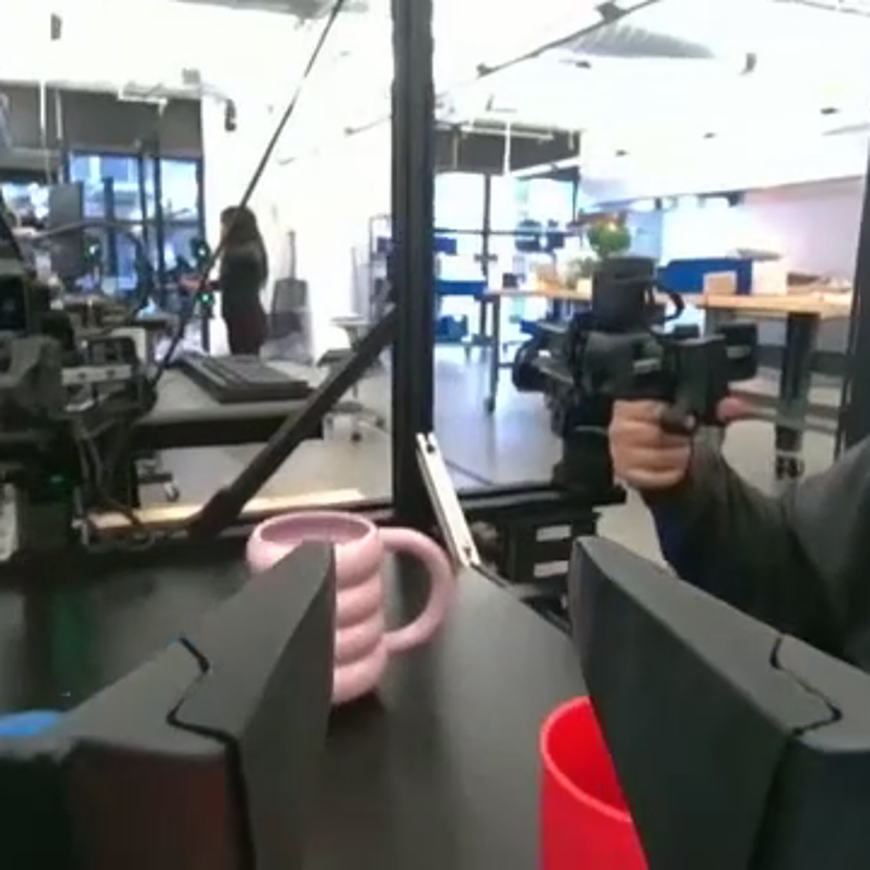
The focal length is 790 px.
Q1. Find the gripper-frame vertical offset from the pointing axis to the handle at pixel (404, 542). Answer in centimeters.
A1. 18.2 centimeters down

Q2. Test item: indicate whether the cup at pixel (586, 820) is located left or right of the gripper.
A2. right

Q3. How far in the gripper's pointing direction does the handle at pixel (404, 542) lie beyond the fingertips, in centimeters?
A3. 36.5 centimeters

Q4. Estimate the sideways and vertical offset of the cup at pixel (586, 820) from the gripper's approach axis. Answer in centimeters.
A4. 5.7 centimeters right and 15.3 centimeters down

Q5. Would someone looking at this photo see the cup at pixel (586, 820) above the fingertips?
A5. no

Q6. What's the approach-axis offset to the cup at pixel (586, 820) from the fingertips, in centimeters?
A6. 10.6 centimeters

